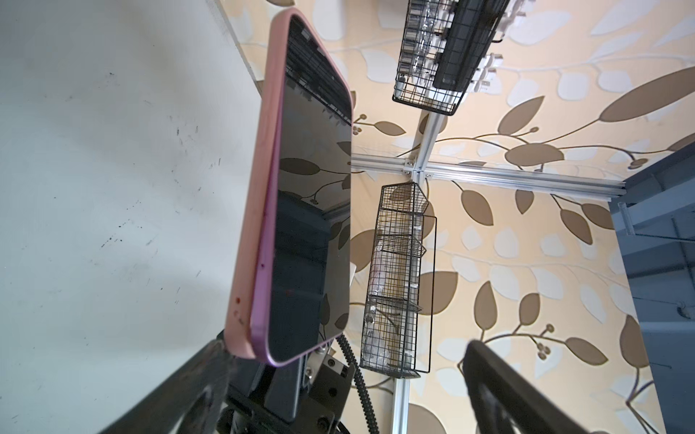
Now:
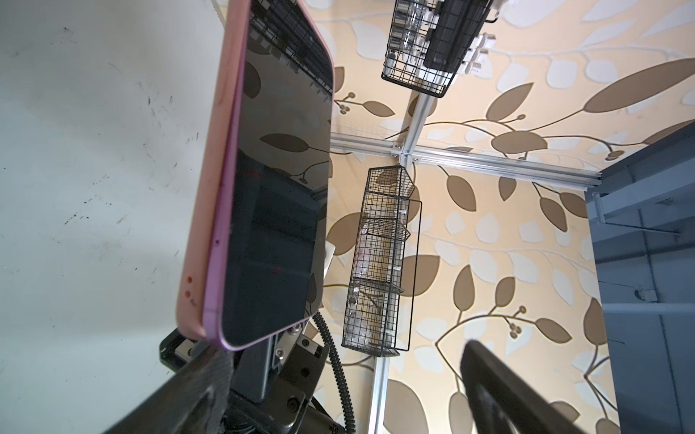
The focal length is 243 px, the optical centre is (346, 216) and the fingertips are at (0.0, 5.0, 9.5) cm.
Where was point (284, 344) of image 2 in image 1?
[312, 363]
